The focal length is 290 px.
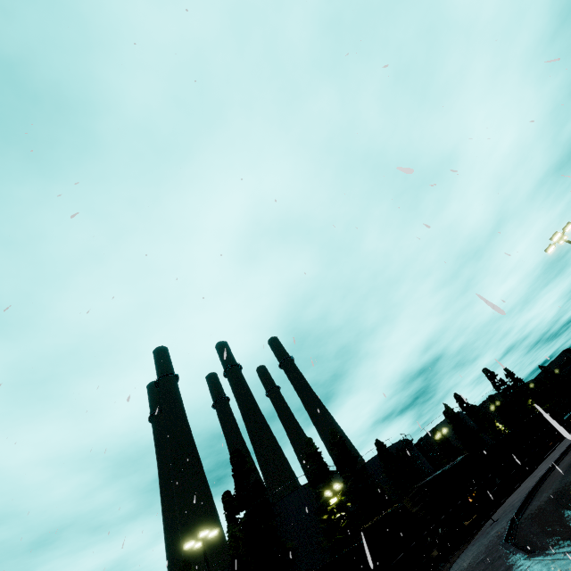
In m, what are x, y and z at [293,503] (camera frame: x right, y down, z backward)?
(1.11, 28.53, -37.34)

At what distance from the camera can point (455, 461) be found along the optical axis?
1275 inches

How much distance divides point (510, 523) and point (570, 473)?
20.0 feet

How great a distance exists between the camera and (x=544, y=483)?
24.0 metres

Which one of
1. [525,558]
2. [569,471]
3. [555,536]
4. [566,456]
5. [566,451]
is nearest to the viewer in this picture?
[525,558]

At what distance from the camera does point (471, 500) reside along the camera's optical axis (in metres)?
24.4

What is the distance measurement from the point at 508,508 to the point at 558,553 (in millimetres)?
20190

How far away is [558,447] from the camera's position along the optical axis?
37031 mm

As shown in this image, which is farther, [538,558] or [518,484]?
[518,484]

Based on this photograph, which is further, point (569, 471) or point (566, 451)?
point (566, 451)

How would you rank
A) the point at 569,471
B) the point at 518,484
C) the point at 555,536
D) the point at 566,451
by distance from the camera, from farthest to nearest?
the point at 518,484 > the point at 566,451 > the point at 569,471 > the point at 555,536

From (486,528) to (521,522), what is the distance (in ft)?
22.2

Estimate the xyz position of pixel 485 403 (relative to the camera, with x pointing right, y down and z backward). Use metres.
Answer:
(52.62, 31.05, -75.00)

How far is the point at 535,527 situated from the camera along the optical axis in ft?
49.0

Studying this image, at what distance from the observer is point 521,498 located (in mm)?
23594

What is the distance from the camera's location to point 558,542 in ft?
36.0

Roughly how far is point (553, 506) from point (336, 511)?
22872mm

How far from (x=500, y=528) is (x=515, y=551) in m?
9.56

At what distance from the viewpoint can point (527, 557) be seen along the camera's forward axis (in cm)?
1073

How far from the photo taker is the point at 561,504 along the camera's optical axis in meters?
15.2

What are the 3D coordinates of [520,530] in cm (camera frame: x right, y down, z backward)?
(1378, 1435, -1673)

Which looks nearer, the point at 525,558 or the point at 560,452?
the point at 525,558

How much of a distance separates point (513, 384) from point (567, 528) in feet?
289
